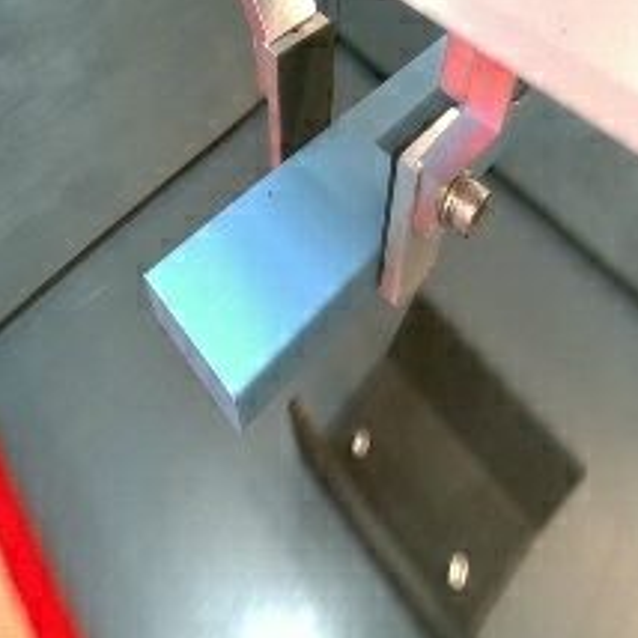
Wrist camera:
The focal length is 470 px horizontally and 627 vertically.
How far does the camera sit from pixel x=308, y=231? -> approx. 5.4 in
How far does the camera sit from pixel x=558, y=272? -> approx. 13.2 in
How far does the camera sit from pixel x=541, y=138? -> approx. 13.4 in
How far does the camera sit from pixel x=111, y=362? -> approx. 13.0 in
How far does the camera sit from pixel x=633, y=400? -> approx. 11.7 in
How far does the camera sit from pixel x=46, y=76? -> approx. 13.1 in
